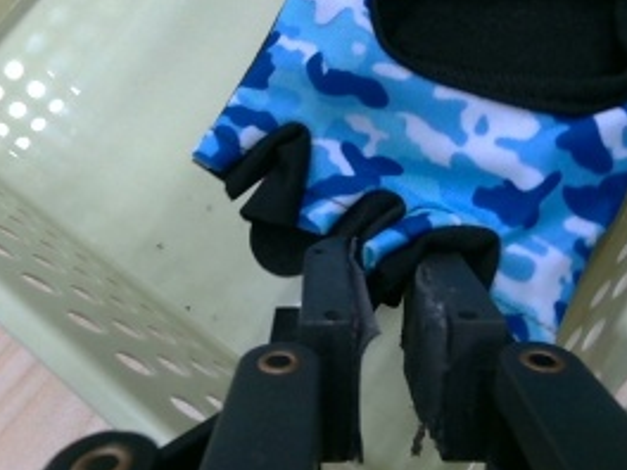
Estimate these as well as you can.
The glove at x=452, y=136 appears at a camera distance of 3.8 inches.
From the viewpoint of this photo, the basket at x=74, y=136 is 8.4 inches away.
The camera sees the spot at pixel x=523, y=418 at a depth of 2.2 inches.
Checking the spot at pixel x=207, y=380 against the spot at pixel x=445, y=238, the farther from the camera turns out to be the spot at pixel x=207, y=380.
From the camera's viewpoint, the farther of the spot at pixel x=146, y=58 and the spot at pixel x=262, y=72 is the spot at pixel x=146, y=58.
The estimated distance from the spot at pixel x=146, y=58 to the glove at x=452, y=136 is 6.6 inches.
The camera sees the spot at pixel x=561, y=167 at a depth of 3.7 inches.
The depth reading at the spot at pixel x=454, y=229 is 3.7 inches.
